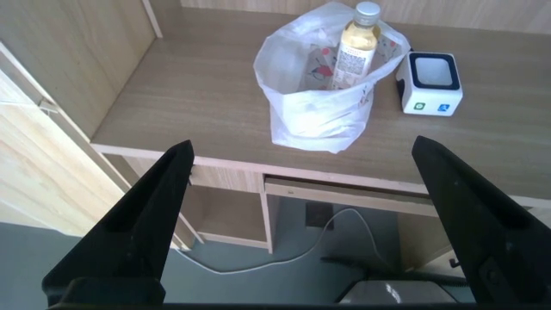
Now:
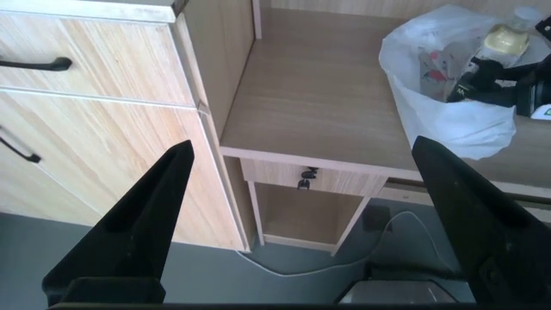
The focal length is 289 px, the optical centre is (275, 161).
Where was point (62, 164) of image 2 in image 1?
out of view
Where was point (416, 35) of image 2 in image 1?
[305, 32]
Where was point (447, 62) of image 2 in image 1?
[336, 58]
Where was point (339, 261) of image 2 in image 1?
[278, 258]
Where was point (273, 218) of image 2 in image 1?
[208, 217]
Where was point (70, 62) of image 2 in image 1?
out of view
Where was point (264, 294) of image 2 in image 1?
[200, 291]
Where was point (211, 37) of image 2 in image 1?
[48, 35]
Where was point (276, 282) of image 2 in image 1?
[213, 279]
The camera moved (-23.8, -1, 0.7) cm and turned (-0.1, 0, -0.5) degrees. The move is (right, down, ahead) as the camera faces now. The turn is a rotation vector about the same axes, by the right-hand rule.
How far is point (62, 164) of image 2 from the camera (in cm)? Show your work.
Match in image 1: out of view, so can't triangulate
Depth by eye: about 64.0 cm
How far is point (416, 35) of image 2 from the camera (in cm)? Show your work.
Match in image 1: (305, 32)
Lens distortion: small
Corrected for the turn = (305, 32) rotated by (0.1, 0, 0.5) degrees = (306, 32)
Shift in x = 306 - 416 = -110 px
Pixels from centre = 306 - 275 = 31 px
Depth = (focal length * move right - pixels from centre * move ahead) / shift = (289 * (-23.8) - 31 * 0.7) / (-110) = (-6878.2 - 21.7) / (-110) = -6899.9 / (-110) = 62.7 cm
